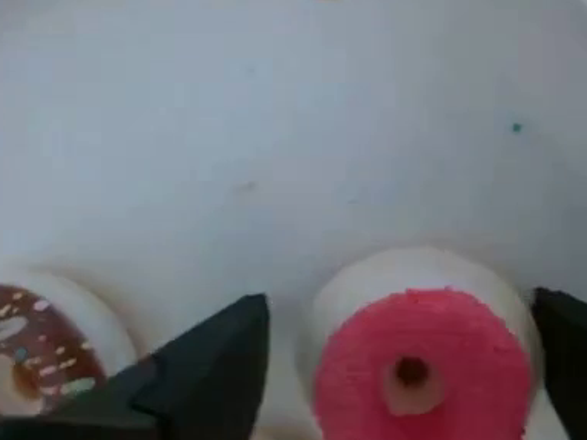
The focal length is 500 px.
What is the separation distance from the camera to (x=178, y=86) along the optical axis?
0.355ft

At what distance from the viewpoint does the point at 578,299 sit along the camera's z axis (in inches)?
3.78

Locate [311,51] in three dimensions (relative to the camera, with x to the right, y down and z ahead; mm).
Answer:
(4, -34, 101)

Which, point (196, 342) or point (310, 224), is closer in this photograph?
point (196, 342)

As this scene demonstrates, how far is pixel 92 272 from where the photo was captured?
0.12m

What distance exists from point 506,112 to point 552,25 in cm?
1.7

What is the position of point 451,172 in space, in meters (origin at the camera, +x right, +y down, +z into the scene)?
(0.032, -0.010, 0.099)

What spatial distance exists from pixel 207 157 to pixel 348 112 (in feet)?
0.11

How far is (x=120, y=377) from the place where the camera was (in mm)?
70

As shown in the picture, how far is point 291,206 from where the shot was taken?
0.11 metres

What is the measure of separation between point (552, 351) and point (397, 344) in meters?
0.03

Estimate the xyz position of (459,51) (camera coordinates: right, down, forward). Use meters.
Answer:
(0.032, -0.033, 0.093)

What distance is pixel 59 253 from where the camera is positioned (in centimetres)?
12.1

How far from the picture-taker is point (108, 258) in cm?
12.0

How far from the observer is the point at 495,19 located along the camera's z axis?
0.290 feet

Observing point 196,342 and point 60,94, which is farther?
point 60,94

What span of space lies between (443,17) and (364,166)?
33 mm

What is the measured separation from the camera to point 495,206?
9.7cm

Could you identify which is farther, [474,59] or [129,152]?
[129,152]

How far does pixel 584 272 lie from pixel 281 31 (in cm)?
7.9

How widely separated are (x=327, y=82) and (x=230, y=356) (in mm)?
57
